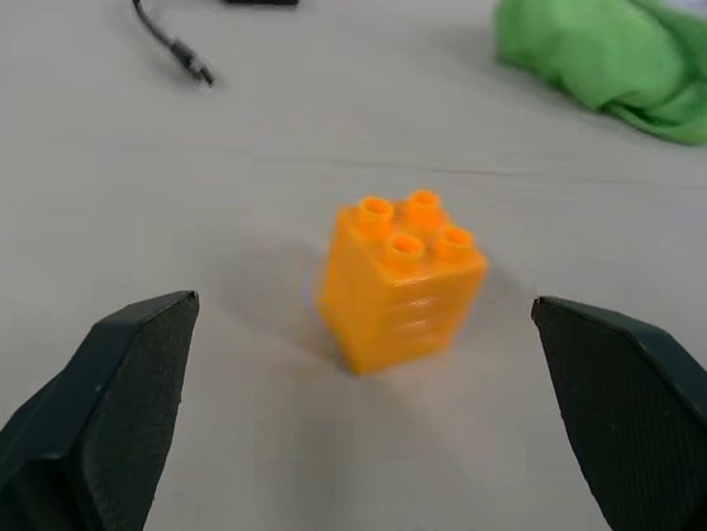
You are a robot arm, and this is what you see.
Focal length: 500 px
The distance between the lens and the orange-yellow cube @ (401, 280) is 0.129 metres.
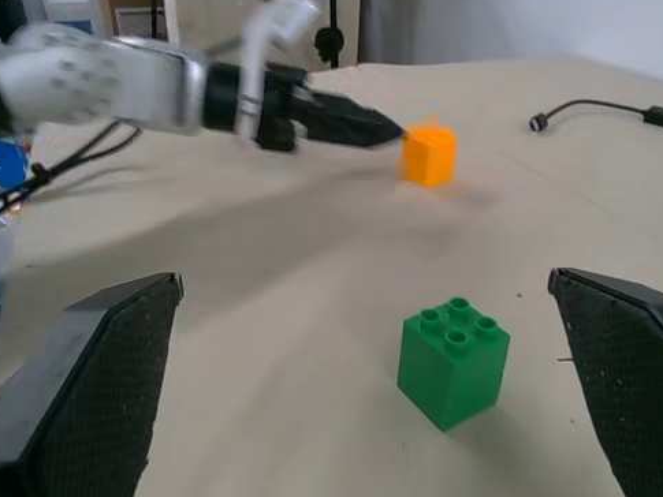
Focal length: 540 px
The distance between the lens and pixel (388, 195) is 0.409 metres.
